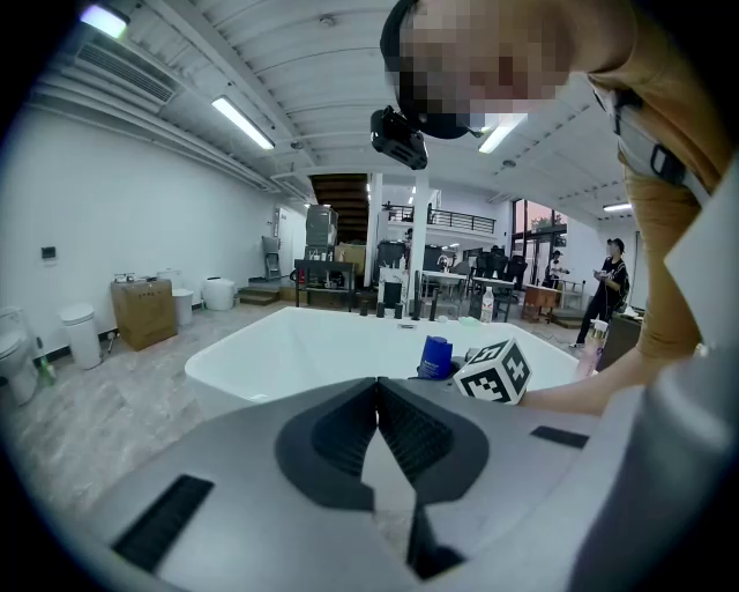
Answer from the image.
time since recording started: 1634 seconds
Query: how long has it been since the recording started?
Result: 1634 seconds
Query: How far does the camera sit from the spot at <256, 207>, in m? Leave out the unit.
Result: 3.31
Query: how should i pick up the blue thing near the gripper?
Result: gently, gripping it by its sides
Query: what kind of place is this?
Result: a large indoor workshop or showroom
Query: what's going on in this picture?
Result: a person in a cap leans in beside a gripper that's over a white tub, with a blue object and a black and white patterned cube nearby, in a big room with toilets along the wall and other people in the back.
